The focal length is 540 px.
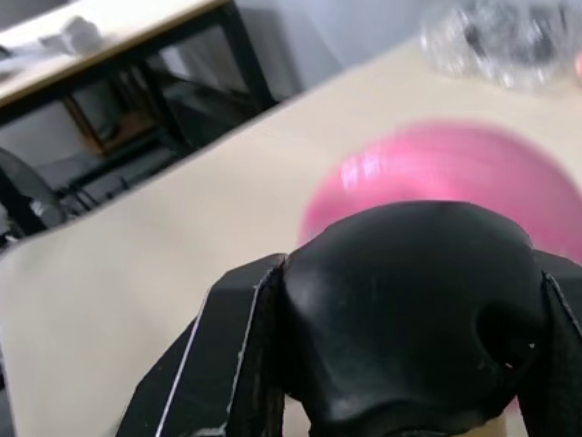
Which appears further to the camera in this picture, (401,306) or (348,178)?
(348,178)

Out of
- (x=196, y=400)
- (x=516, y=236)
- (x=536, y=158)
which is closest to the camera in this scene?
(x=196, y=400)

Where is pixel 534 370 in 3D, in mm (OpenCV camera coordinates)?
(36, 22, 74)

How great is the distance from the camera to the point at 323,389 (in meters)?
0.068

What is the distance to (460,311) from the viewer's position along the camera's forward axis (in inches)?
2.66

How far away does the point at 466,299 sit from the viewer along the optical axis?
0.225 feet

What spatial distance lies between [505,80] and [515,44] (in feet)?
0.141

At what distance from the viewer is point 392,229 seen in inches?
3.16

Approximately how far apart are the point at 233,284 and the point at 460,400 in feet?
0.116

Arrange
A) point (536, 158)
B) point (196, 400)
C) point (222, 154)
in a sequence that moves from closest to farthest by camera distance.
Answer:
point (196, 400)
point (536, 158)
point (222, 154)

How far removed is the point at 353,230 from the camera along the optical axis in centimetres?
8.3

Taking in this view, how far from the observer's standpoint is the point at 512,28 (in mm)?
625

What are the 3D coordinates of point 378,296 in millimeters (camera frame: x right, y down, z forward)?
(12, 11, 71)

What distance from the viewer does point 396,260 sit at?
0.074 metres

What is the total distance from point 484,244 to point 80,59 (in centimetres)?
145.2

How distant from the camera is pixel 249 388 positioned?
0.212 feet

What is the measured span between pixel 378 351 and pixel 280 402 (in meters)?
0.019

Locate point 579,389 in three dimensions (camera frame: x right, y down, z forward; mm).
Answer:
(35, 21, 61)

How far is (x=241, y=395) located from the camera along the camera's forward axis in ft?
0.202

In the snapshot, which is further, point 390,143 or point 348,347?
point 390,143

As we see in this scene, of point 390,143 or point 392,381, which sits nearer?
point 392,381

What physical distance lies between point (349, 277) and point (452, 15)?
0.719 metres
